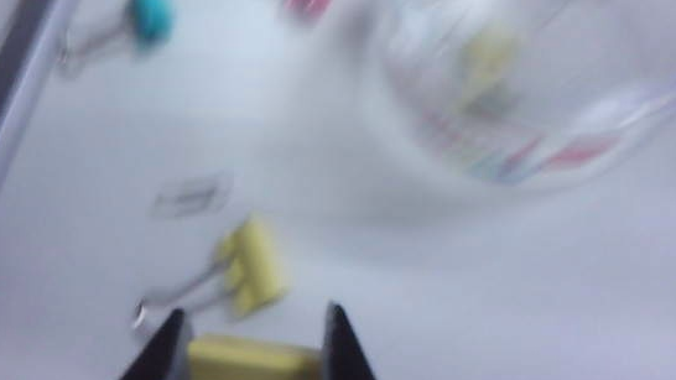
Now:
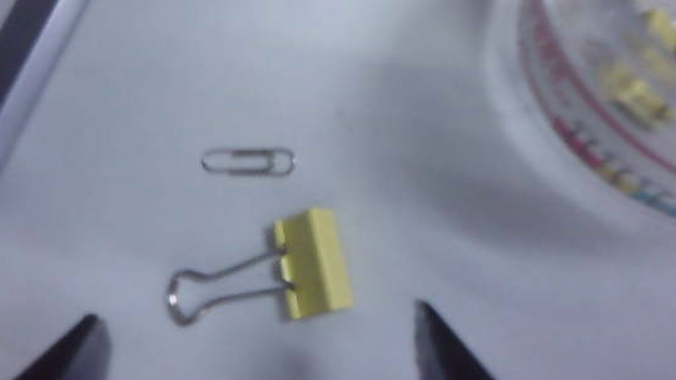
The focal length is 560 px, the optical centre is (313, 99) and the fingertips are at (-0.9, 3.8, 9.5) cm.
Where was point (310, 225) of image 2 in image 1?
[251, 230]
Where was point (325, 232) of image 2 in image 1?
[262, 235]
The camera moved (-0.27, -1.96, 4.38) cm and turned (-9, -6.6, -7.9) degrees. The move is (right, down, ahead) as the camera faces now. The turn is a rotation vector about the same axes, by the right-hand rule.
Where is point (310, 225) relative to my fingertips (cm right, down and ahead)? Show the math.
Same point in image 1: (251, 230)
Lens distortion: small
Without the rotation = (251, 230) rotated by (9, 6.6, 7.9) degrees = (305, 134)
Parallax in y = 134 - 225 = -91 px
Pixels from centre = 134 - 99 = 35 px
Depth = (focal length × move down - pixels from centre × move ahead) / parallax = (560 × (-1.96) - 35 × 4.38) / (-91) = (-1097.6 - 153.3) / (-91) = -1250.9 / (-91) = 13.7 cm
Right of the camera = (x - centre x) × depth / focal length = (310 - 313) × 13.7 / 560 = -0.1 cm
Down from the camera = (y - centre y) × depth / focal length = (225 - 99) × 13.7 / 560 = 3.1 cm
Offset = (right, down, depth) - fingertips = (-0.1, 3.1, 13.7) - (-0.9, 3.8, 9.5) = (0.8, -0.7, 4.2) cm
Between the fingers? no
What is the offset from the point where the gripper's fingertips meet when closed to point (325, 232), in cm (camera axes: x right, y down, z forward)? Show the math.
Same point in image 1: (262, 235)
Lens distortion: small
Without the rotation = (262, 235) rotated by (9, 6.6, 7.9) degrees = (315, 141)
Parallax in y = 141 - 232 = -91 px
Pixels from centre = 141 - 99 = 42 px
Depth = (focal length × move down - pixels from centre × move ahead) / parallax = (560 × (-1.96) - 42 × 4.38) / (-91) = (-1097.6 - 183.96) / (-91) = -1281.56 / (-91) = 14.1 cm
Right of the camera = (x - centre x) × depth / focal length = (325 - 313) × 14.1 / 560 = 0.3 cm
Down from the camera = (y - centre y) × depth / focal length = (232 - 99) × 14.1 / 560 = 3.3 cm
Offset = (right, down, depth) - fingertips = (0.3, 3.3, 14.1) - (-0.9, 3.8, 9.5) = (1.2, -0.5, 4.6) cm
Between the fingers? no
